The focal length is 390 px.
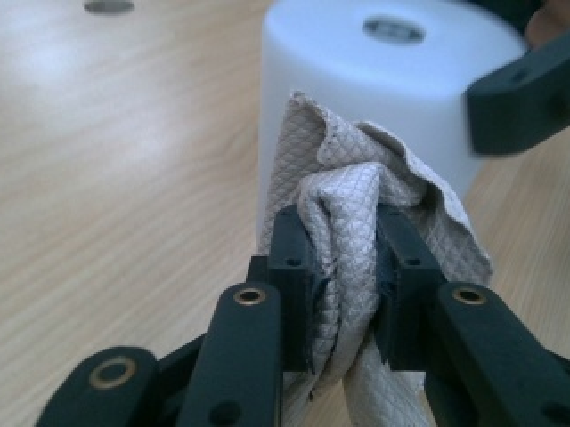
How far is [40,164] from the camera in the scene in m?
0.239

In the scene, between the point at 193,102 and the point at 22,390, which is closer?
the point at 22,390

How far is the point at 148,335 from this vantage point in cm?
17.0

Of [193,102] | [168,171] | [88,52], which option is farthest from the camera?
[88,52]

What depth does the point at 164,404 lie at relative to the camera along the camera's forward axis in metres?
0.063

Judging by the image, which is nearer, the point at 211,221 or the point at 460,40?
the point at 460,40

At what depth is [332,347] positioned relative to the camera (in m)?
0.087

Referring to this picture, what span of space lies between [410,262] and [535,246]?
191 millimetres

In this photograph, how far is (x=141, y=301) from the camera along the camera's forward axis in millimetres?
181

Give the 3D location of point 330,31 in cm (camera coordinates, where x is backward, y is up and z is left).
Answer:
(-11.6, 5.5, -1.4)

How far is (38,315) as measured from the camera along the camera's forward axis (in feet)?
0.567

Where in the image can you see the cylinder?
(383, 98)

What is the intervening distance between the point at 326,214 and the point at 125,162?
0.194 meters

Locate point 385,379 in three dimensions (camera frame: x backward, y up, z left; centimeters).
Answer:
(-8.6, -3.8, -2.3)

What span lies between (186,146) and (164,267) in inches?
3.86

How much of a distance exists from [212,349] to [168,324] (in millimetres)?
127

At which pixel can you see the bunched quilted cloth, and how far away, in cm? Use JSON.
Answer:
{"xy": [348, 221], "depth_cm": 8.6}

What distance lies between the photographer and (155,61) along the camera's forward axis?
0.339 metres

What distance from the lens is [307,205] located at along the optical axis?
90 mm
